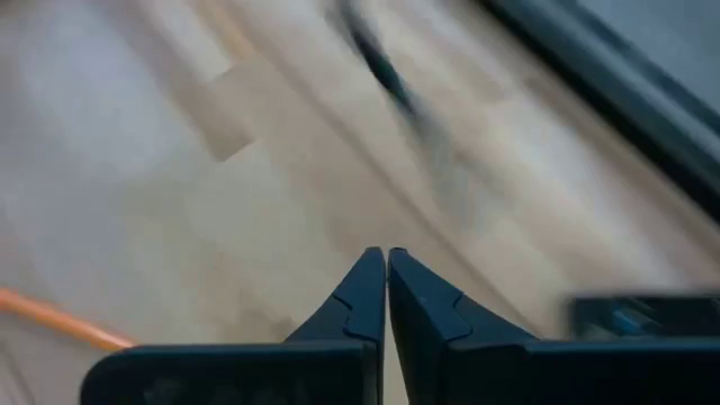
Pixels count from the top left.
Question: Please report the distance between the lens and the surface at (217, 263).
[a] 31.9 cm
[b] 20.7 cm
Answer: b

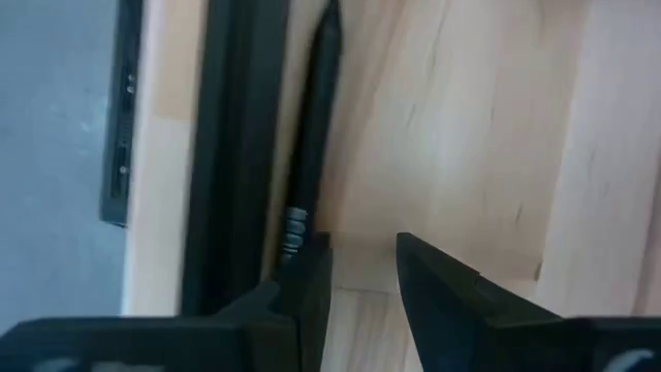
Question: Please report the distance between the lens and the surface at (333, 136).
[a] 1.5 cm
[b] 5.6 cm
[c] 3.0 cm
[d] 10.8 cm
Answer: d

